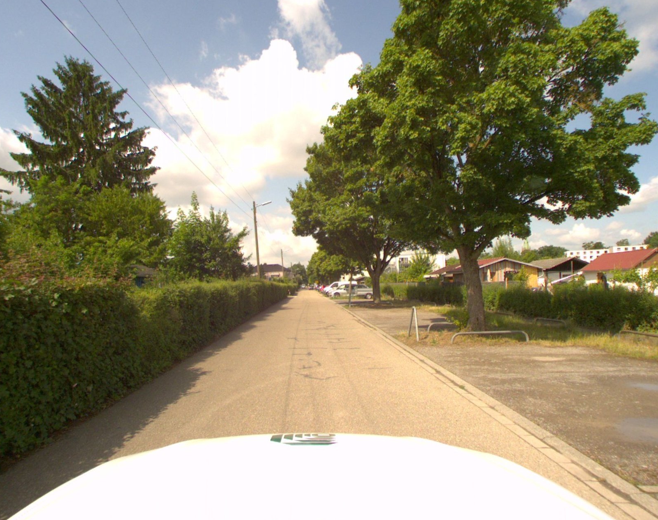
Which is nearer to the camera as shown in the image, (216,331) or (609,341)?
(609,341)

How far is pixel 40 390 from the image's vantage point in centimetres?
374

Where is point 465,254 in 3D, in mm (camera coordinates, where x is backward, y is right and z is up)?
(-10611, 3456, 128)

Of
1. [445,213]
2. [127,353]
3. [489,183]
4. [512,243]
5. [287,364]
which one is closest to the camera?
[127,353]

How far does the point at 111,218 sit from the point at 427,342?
1867cm

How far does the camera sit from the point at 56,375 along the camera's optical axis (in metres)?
3.93

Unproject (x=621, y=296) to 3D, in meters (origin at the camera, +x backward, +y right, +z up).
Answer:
(-12.39, 8.49, -1.09)

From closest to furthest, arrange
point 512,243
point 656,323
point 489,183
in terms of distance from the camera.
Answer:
point 489,183 → point 656,323 → point 512,243

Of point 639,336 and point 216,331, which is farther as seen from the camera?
point 216,331

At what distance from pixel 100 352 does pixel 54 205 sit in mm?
22030

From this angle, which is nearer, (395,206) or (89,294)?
(89,294)

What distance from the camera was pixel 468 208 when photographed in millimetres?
10423

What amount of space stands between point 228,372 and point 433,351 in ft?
15.0

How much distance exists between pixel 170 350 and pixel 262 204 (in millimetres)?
22058

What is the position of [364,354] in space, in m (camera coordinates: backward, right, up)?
(-8.53, 0.73, -2.01)

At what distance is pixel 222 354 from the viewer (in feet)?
28.0

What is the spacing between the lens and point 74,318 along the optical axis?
14.4 ft

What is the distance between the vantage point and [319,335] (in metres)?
11.8

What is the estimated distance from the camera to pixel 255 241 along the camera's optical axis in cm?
2877

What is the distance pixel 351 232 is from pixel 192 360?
1856 centimetres

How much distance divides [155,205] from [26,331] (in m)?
20.5

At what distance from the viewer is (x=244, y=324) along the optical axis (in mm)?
15020

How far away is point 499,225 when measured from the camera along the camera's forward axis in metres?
9.00
